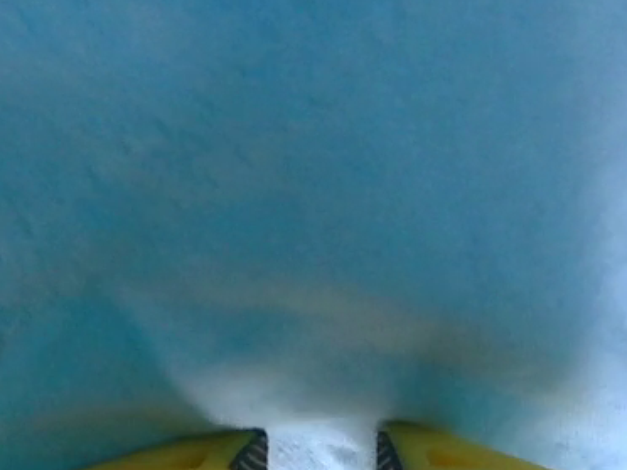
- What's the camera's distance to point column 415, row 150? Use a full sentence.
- Point column 415, row 150 lies at roughly 78 millimeters from the camera.
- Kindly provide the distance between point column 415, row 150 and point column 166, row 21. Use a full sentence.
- Between point column 415, row 150 and point column 166, row 21, the distance is 32 millimeters.
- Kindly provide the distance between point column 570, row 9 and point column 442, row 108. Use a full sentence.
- Going straight from point column 570, row 9 to point column 442, row 108 covers 19 millimeters.
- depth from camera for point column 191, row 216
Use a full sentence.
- In this image, the depth of point column 191, row 216 is roughly 71 millimeters.
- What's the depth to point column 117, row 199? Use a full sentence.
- Measured from the camera, point column 117, row 199 is 68 millimeters away.
